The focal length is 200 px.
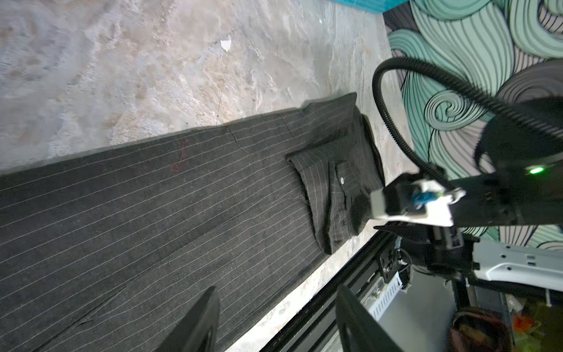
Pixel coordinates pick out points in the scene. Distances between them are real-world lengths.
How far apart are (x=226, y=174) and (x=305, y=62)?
265 mm

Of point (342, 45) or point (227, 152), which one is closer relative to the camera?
point (227, 152)

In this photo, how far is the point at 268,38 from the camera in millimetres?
333

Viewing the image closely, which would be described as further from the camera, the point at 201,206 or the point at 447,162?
the point at 447,162

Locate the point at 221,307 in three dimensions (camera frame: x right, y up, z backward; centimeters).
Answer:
(-6.9, -14.6, -24.3)

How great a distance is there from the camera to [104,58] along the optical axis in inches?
8.06

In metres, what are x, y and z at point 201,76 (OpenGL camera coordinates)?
(-0.101, 0.129, -0.261)

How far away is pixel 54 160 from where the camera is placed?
17.9 centimetres

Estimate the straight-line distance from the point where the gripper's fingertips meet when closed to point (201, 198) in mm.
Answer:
178

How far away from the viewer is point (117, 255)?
7.58 inches

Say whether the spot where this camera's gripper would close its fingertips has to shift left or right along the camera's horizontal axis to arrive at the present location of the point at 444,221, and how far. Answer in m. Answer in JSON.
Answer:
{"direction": "right", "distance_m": 0.197}

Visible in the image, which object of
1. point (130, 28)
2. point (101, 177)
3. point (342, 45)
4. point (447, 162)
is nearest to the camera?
point (101, 177)

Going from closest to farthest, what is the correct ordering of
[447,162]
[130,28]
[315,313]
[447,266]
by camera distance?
1. [130,28]
2. [315,313]
3. [447,266]
4. [447,162]

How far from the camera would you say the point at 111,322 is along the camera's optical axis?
0.19 m

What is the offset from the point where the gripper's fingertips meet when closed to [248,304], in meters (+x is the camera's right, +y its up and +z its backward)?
(-0.038, -0.104, -0.170)

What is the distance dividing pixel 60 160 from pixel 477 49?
0.86 metres

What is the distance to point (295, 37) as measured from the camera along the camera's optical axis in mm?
370

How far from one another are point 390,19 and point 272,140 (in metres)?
0.64

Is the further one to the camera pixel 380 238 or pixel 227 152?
pixel 380 238

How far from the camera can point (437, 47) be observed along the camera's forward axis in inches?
22.49

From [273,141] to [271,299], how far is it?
0.22 m

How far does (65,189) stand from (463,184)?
1.389 ft

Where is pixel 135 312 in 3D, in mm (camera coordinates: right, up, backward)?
(-141, -123, -196)

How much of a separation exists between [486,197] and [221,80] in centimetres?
35.1

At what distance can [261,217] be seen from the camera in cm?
28.8

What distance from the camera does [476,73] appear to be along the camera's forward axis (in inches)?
21.05

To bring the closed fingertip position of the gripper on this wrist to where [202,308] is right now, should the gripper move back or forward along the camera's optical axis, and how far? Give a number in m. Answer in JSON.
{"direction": "back", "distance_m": 0.018}
